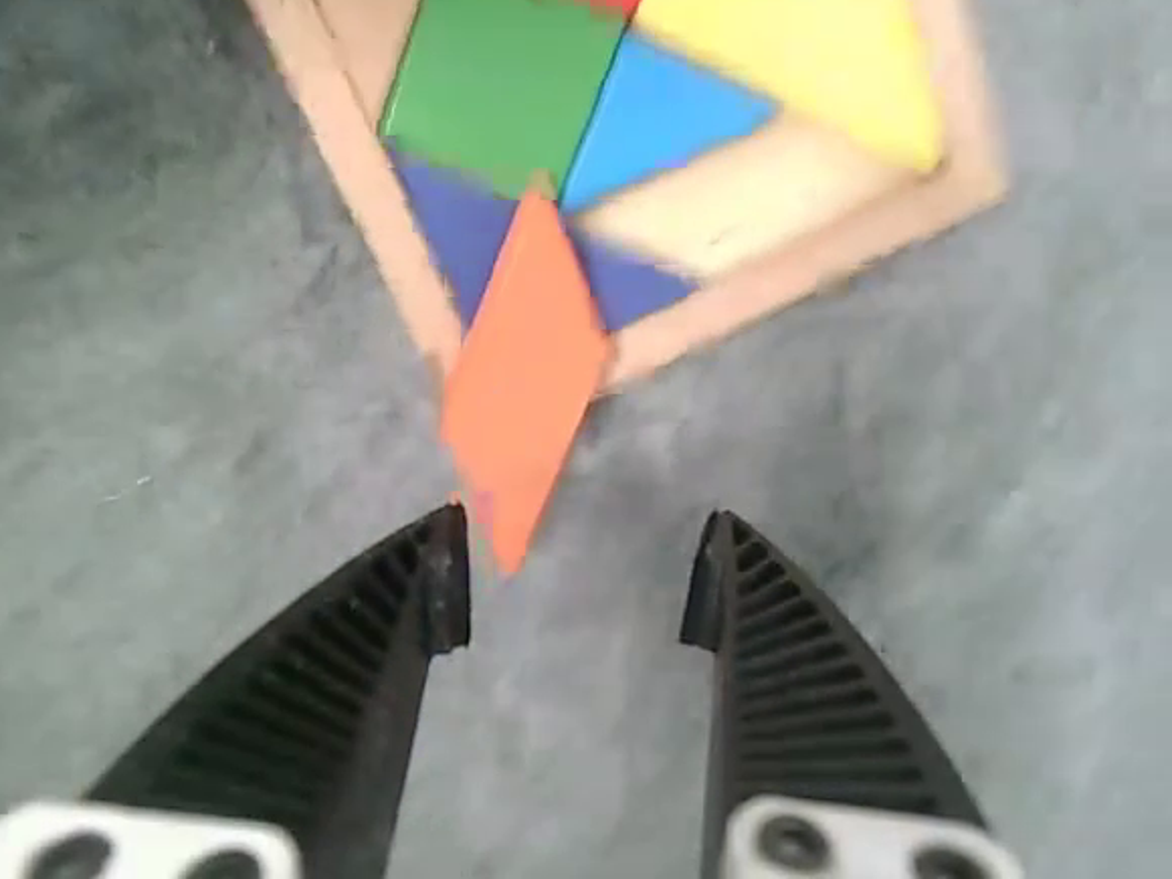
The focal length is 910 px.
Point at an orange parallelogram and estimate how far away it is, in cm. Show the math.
Pixel: (526, 364)
Edge pixels: (458, 355), (587, 409)
Size in the image = √((587 − 458)² + (409 − 355)²) = 140 px
True size ≈ 2.7 cm
Depth = focal length × true size ÷ size in the image = 910 × 2.7 ÷ 140 = 17.6 cm
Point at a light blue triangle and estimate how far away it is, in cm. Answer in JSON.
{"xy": [677, 112], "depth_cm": 17.6}
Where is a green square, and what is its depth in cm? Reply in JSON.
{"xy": [496, 91], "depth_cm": 16.9}
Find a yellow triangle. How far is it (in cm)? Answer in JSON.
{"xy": [789, 9], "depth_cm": 17.2}
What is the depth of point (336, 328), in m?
0.184
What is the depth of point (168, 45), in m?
0.168
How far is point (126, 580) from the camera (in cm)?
18.8
